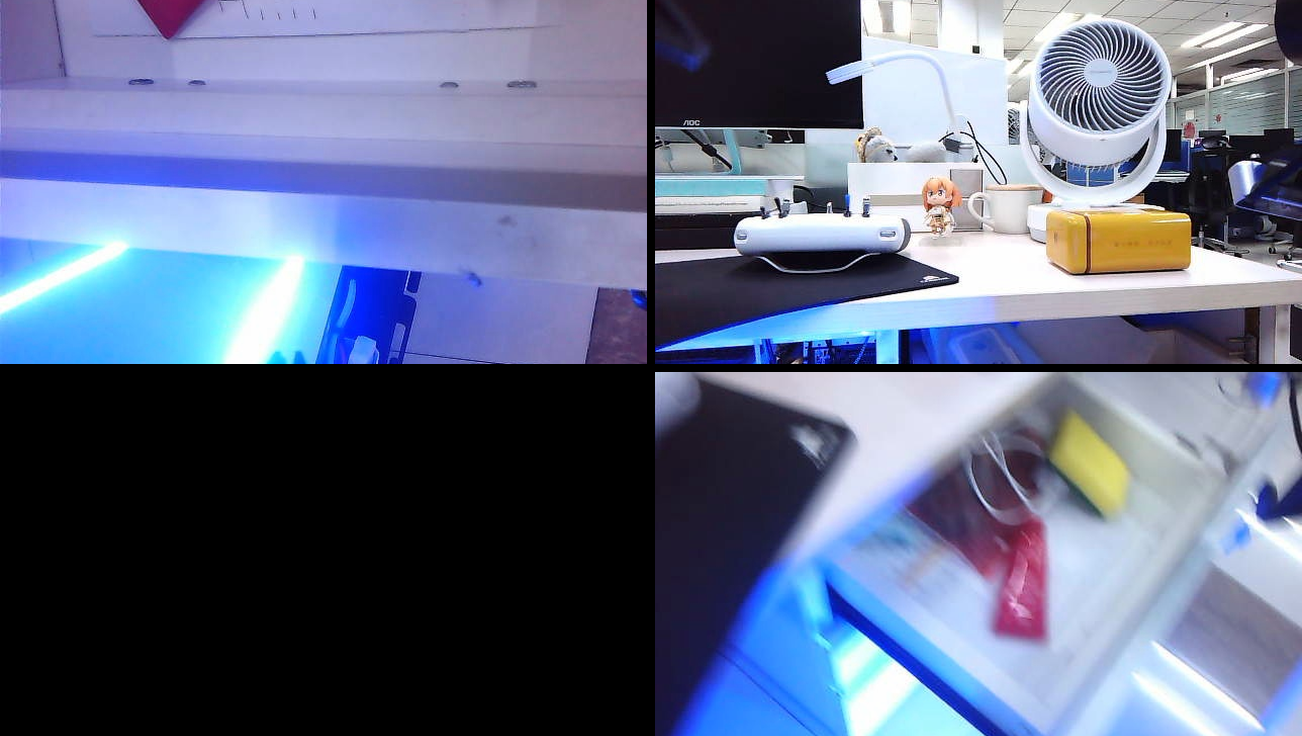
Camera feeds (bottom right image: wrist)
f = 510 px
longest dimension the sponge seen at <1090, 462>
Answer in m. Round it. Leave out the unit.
0.11
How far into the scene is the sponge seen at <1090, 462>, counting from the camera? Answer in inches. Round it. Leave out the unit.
21
